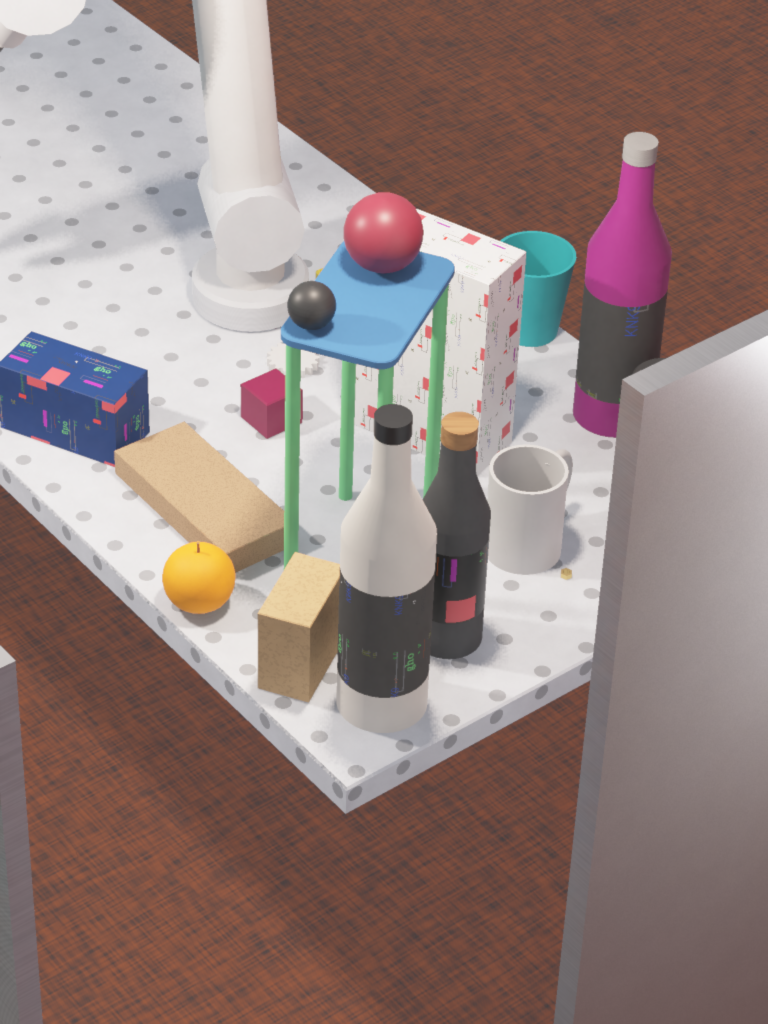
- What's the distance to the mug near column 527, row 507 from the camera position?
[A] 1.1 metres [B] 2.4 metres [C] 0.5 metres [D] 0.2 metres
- [B] 2.4 metres
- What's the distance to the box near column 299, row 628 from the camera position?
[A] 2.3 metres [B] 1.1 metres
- [A] 2.3 metres
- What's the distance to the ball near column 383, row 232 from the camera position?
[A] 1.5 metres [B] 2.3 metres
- [B] 2.3 metres
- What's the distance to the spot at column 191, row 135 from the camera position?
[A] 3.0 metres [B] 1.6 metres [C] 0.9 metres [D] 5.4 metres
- [A] 3.0 metres
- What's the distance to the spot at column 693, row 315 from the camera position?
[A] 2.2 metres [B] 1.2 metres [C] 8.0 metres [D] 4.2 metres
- [D] 4.2 metres
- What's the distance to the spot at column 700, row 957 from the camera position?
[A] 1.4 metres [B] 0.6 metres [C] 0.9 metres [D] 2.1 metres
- [D] 2.1 metres
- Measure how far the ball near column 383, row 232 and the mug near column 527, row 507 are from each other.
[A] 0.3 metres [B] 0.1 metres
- [A] 0.3 metres
